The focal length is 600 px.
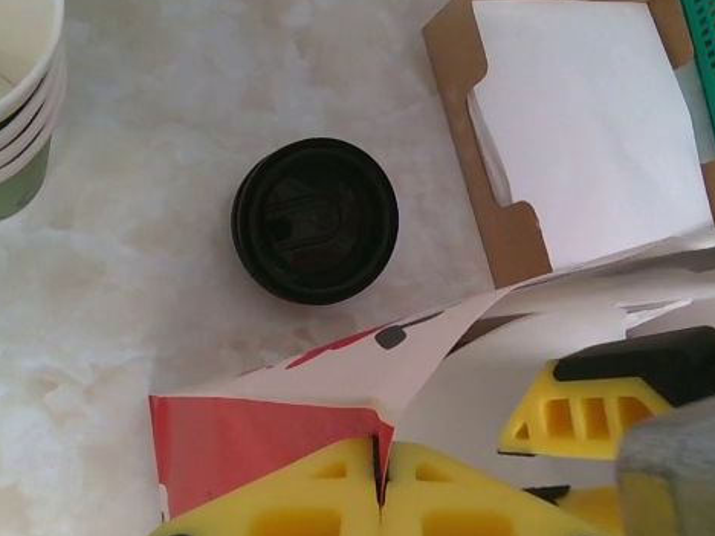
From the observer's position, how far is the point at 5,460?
11.07 inches

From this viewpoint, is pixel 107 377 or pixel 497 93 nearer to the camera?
pixel 107 377

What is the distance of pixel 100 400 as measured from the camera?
30.1 centimetres

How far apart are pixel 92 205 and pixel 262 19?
0.510 ft

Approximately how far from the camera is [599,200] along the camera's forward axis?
41.1cm

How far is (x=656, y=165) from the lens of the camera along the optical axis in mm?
441

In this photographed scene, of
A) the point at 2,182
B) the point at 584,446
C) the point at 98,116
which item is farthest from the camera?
the point at 98,116

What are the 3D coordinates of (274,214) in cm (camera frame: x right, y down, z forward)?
(-4.5, -2.9, 32.7)

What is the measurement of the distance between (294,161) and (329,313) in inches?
3.64

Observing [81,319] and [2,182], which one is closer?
[2,182]

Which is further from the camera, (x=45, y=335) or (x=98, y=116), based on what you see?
(x=98, y=116)

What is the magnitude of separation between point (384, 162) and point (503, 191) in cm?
7.9

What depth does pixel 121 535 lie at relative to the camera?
0.969 feet

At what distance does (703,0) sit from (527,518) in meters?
0.604

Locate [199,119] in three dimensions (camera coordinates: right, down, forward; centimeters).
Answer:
(-9.0, -8.5, 34.4)

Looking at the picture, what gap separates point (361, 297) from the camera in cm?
36.7

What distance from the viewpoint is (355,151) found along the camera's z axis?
1.079 ft

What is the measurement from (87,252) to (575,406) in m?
0.251

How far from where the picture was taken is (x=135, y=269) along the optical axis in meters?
0.318

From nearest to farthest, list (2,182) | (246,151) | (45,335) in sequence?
1. (2,182)
2. (45,335)
3. (246,151)

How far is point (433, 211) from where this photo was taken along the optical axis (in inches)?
15.70

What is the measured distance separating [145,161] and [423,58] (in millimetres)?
204

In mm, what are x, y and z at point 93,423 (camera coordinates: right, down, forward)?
(-129, 76, 299)
